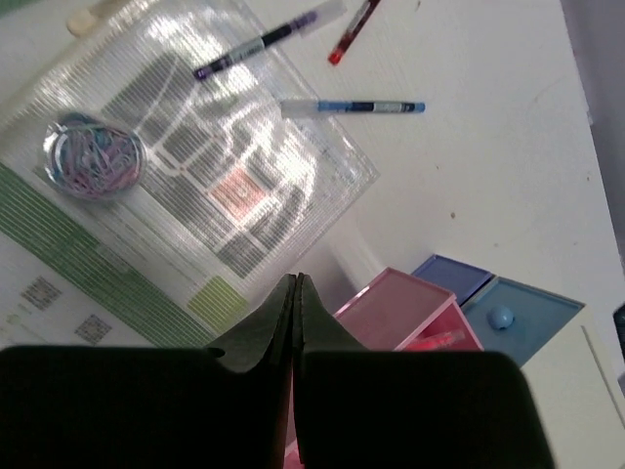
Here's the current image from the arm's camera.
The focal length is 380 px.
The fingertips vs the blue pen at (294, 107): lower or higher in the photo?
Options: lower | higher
lower
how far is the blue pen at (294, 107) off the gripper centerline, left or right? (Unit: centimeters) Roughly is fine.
1 cm to the left.
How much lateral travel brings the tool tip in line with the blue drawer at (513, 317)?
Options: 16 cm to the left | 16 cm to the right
16 cm to the right
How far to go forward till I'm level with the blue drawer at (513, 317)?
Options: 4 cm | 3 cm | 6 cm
6 cm
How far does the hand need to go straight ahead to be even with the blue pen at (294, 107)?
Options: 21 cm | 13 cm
21 cm
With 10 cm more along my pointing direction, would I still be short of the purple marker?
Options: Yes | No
Yes
